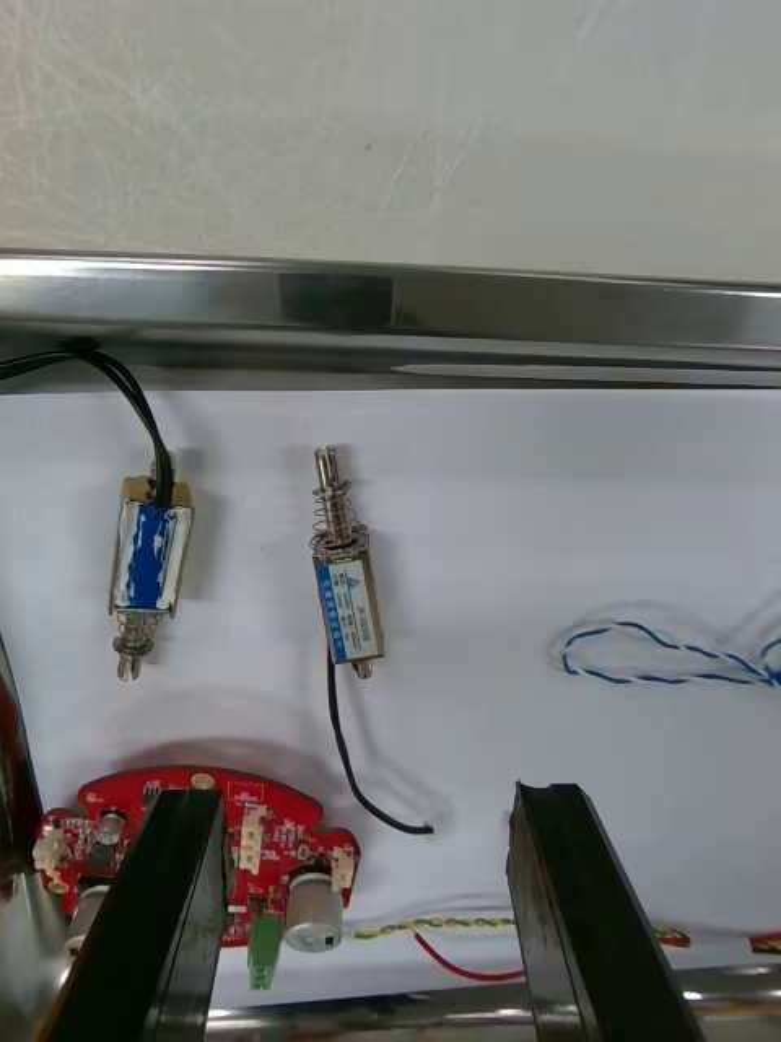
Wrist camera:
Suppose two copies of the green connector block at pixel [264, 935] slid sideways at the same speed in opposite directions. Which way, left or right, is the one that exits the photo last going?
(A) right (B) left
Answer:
(A) right
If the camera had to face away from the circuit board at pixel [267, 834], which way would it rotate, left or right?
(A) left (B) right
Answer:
(B) right
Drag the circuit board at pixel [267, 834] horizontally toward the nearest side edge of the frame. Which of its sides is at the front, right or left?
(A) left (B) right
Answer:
(A) left
